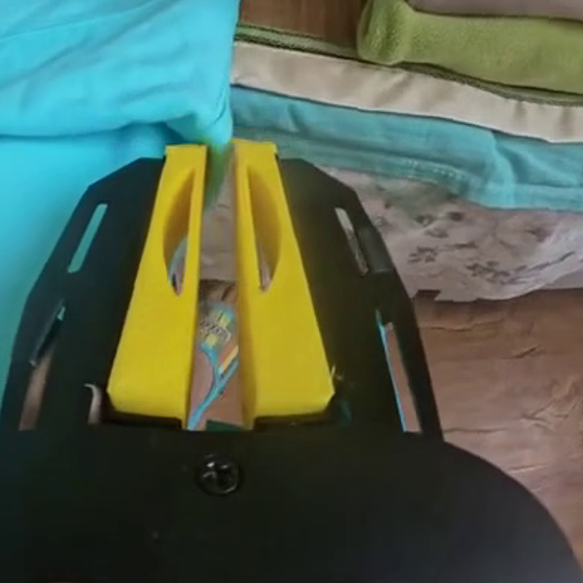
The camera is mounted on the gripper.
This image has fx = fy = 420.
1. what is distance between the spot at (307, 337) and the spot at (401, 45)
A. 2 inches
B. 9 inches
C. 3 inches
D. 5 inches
B
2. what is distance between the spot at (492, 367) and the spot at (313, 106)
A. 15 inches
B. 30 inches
B
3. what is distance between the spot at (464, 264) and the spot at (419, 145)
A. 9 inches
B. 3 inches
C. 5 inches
A
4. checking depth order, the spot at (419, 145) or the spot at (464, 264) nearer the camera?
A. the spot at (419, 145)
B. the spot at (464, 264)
A
